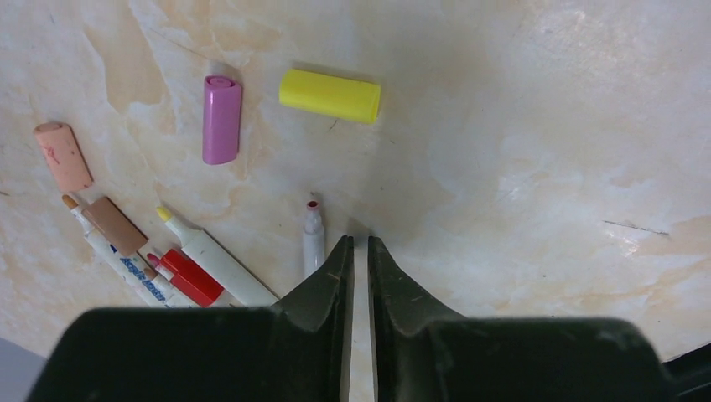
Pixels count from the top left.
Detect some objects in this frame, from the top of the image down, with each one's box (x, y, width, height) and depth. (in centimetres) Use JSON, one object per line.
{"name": "yellow marker cap", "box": [279, 70, 102, 54], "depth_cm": 11.0}
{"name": "purple marker cap", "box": [203, 75, 39, 90], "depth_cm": 12.0}
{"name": "peach marker cap", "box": [34, 122, 58, 71], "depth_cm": 15.6}
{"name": "white marker", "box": [62, 194, 134, 113], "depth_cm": 19.1}
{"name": "brown marker cap", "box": [82, 197, 66, 59], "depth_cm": 17.4}
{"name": "white marker", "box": [303, 201, 22, 78], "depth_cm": 15.4}
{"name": "white marker", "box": [157, 207, 121, 100], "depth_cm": 16.7}
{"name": "red marker cap", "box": [160, 249, 64, 58], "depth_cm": 17.9}
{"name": "white marker", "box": [143, 266, 56, 41], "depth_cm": 19.5}

